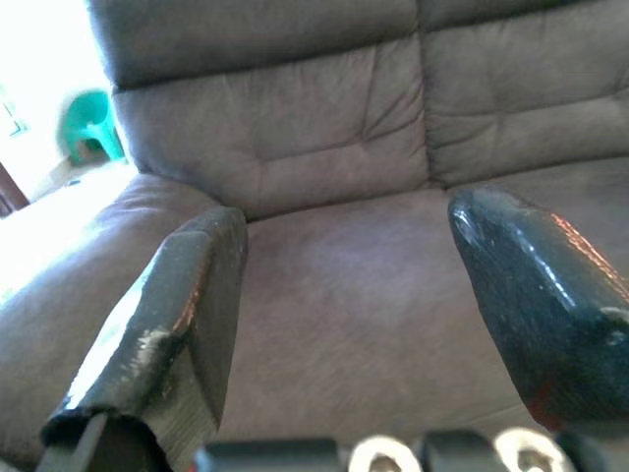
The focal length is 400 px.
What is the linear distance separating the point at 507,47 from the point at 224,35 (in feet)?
1.952

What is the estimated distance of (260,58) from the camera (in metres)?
0.845

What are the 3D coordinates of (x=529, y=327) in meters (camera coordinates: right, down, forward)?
(0.037, 0.017, 0.068)

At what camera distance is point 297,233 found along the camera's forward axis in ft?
2.598

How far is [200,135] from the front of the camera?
0.860m

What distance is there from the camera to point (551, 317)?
0.062 m

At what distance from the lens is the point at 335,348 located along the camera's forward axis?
54.0 centimetres

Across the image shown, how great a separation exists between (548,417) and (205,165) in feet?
2.834

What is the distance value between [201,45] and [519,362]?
2.959ft

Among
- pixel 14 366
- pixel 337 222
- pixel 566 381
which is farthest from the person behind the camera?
pixel 337 222

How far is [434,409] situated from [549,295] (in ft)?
1.604

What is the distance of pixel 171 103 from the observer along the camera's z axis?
864 millimetres

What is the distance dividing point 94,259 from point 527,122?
88.3cm

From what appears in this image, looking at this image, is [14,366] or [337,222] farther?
[337,222]

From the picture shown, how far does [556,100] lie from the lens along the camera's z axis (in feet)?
2.795

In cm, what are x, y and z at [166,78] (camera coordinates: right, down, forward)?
(-32.4, -33.2, 86.8)

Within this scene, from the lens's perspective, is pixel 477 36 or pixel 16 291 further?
pixel 477 36

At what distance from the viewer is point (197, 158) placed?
86.7cm

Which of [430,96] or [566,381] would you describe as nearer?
[566,381]

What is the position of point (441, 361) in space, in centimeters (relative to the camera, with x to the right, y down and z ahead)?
(16.4, 16.9, 51.1)

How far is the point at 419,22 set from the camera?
840mm

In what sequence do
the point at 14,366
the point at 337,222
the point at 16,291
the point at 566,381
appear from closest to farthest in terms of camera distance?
the point at 566,381 → the point at 14,366 → the point at 16,291 → the point at 337,222

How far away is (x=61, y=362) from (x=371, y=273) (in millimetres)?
432
